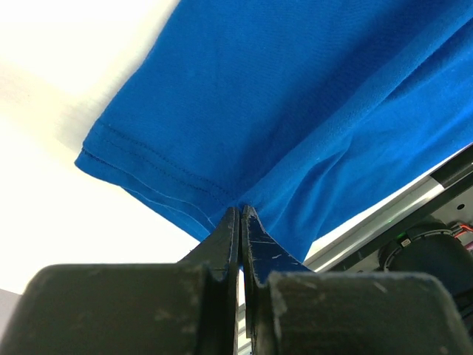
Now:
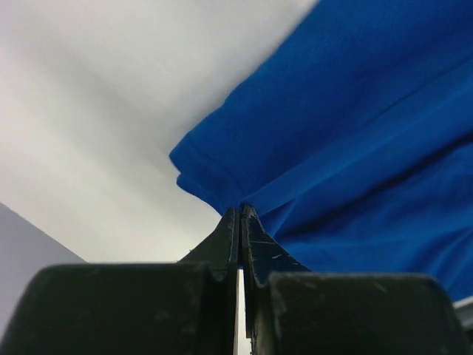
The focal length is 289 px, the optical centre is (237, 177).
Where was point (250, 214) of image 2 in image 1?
on the gripper
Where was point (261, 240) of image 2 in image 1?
on the gripper
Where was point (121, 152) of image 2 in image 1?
out of view
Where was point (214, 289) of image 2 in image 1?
on the gripper
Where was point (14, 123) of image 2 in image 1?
out of view
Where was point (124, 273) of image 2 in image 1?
on the gripper
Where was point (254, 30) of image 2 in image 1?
out of view
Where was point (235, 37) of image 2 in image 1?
out of view
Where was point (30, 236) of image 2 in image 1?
out of view
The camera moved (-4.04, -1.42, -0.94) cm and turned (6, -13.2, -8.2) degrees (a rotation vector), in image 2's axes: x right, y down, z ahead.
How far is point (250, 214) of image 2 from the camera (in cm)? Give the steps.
Match in image 1: it moves with the camera, so can't triangulate
Depth ≈ 13.0 cm
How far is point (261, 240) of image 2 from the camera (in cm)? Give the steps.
Match in image 1: it moves with the camera, so can't triangulate
Depth ≈ 9.8 cm
